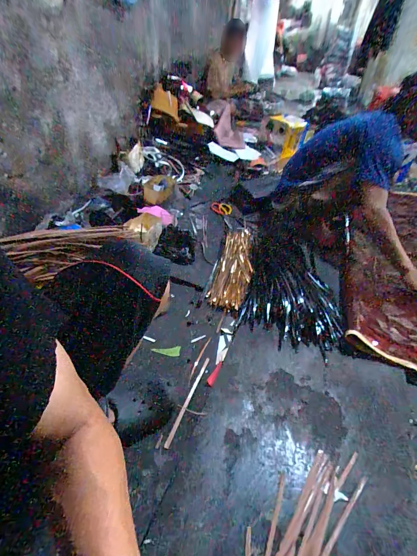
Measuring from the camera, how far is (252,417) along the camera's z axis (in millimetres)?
593

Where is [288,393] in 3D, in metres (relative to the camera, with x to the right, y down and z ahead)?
(0.187, 0.270, 0.638)

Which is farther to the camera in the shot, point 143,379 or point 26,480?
point 143,379

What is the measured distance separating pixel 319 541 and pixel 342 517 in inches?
2.20

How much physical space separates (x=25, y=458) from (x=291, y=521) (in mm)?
445

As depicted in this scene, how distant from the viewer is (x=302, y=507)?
1.583ft

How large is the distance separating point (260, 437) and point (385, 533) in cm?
23.9

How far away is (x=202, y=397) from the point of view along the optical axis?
62.6 centimetres

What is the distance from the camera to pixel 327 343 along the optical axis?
2.479 feet

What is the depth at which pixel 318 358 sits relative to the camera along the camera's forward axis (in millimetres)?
720

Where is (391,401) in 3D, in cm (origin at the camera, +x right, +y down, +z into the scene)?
(43.2, 29.1, 64.6)

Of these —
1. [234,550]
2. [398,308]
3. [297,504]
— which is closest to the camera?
[234,550]

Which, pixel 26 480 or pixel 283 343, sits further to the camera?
pixel 283 343

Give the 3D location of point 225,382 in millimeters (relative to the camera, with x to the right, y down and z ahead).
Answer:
(40, 252, 663)

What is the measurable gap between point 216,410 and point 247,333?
256 millimetres

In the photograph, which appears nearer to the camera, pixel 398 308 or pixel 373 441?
pixel 373 441

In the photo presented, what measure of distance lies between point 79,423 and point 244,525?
0.368 m

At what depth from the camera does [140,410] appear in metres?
0.582

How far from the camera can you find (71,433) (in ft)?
0.928

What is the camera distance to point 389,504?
493mm

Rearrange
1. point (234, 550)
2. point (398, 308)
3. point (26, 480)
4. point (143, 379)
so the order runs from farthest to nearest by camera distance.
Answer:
point (398, 308) → point (143, 379) → point (234, 550) → point (26, 480)

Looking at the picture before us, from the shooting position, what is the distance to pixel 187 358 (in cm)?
70.7

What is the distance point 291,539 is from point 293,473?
0.315ft
